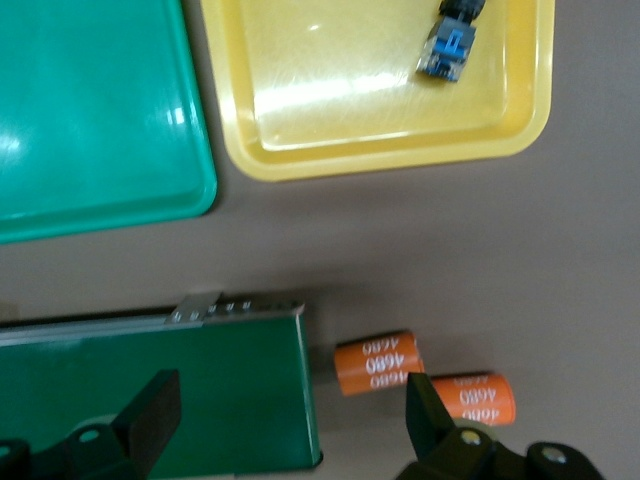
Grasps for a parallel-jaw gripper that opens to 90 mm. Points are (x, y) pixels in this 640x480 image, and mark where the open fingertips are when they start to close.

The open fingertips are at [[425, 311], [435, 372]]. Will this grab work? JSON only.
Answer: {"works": false, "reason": "slips"}

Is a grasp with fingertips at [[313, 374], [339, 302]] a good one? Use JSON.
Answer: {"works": false, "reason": "slips"}

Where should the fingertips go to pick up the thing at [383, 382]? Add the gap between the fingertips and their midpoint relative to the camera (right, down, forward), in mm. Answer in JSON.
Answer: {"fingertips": [[332, 364], [420, 343]], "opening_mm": 90, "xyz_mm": [53, 111, 382]}

